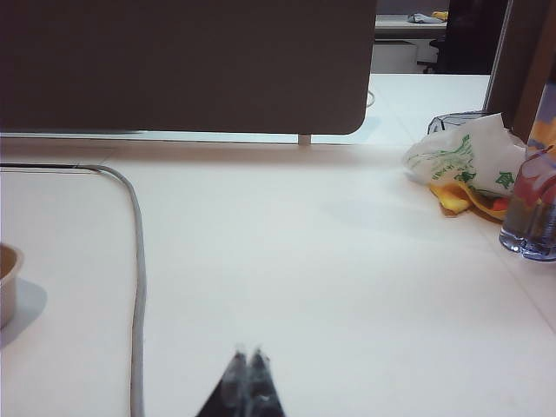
**Question:** Now find how far the spot at [57, 316] is from the spot at [503, 188].
[A] 0.69 m
[B] 0.21 m
[C] 0.46 m
[D] 0.31 m
**Answer:** C

**Question:** How far back from the lens is the spot at [58, 279]?
[A] 0.25 m
[B] 0.53 m
[C] 0.77 m
[D] 0.37 m
**Answer:** D

**Question:** Does the spot at [57, 316] appear closer to the camera than the spot at [503, 188] in this picture?
[A] Yes
[B] No
**Answer:** A

**Question:** Is it the spot at [195, 134] or the spot at [510, 205] that's farther from the camera?
[A] the spot at [510, 205]
[B] the spot at [195, 134]
**Answer:** B

**Question:** distance from camera to the spot at [149, 151]?
[A] 0.66 m
[B] 0.40 m
[C] 0.24 m
[D] 0.15 m
**Answer:** A

**Question:** Distance between the spot at [195, 134] and the spot at [187, 301] please
[A] 3.57 m
[B] 0.90 m
[C] 0.45 m
[D] 1.79 m
**Answer:** C

